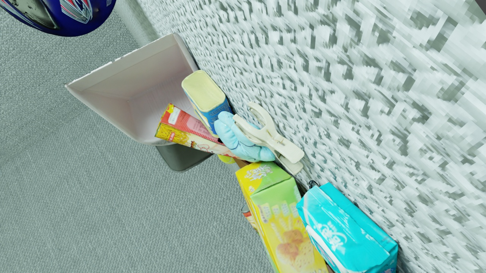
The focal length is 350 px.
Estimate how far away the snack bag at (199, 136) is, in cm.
71.1
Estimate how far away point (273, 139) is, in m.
0.39
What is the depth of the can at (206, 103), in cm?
63.7
